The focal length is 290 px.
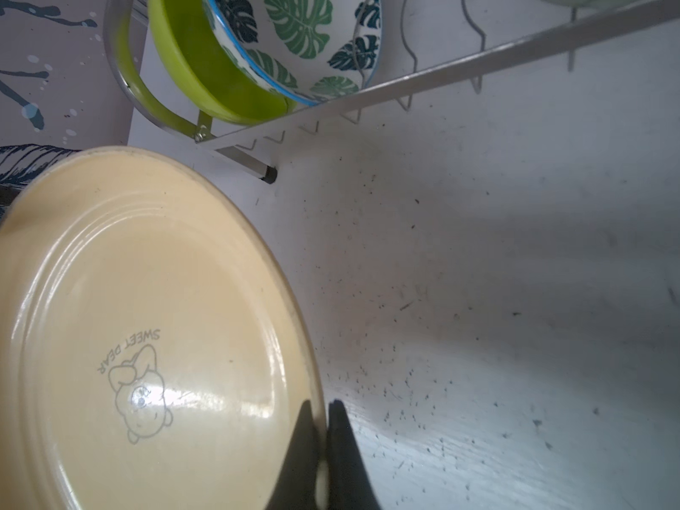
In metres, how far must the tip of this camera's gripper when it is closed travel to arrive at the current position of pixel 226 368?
0.04

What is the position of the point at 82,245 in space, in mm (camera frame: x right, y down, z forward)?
(-130, -5, 137)

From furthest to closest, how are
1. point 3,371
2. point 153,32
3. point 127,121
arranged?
point 127,121 > point 153,32 > point 3,371

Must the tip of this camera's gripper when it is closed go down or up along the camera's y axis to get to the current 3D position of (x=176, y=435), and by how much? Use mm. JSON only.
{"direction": "down", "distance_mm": 24}

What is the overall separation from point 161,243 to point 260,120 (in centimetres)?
11.8

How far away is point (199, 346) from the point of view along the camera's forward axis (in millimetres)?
119

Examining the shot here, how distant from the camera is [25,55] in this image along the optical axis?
0.47 metres

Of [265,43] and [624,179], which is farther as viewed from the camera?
[265,43]

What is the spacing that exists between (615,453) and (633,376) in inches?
1.29

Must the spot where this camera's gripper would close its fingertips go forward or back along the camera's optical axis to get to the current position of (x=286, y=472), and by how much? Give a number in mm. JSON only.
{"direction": "back", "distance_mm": 30}

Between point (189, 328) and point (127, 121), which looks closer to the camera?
point (189, 328)

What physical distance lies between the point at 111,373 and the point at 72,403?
0.102 ft

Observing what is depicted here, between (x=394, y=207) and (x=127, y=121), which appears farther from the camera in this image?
(x=127, y=121)

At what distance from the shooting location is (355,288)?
0.722ft

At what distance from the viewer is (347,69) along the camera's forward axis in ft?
0.62

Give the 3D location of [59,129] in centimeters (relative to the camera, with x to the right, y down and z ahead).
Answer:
(-54.1, -22.6, 51.5)

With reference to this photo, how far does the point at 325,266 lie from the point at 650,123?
0.20 metres

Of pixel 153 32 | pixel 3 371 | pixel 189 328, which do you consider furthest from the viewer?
pixel 153 32

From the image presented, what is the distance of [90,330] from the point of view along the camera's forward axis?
138mm

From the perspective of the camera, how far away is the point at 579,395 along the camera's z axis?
14.4cm

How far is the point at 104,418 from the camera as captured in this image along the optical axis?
0.13 metres

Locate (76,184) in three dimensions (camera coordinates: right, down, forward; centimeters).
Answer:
(-12.0, -3.0, 12.2)

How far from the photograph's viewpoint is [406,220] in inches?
8.08

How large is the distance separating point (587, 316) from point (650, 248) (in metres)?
0.04

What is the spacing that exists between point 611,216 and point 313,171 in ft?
0.66

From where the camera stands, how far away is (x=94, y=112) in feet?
1.83

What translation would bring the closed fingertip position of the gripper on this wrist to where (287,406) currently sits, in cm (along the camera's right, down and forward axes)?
(-1.3, 0.2, 1.0)
